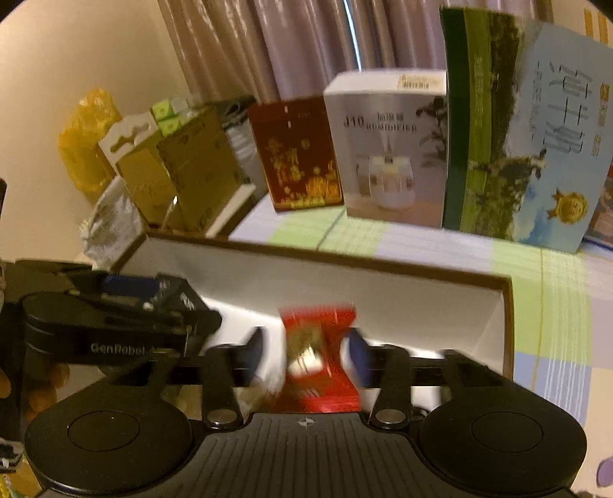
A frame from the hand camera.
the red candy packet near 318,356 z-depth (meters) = 0.125
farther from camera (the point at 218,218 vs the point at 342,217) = point at 218,218
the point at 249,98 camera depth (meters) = 1.179
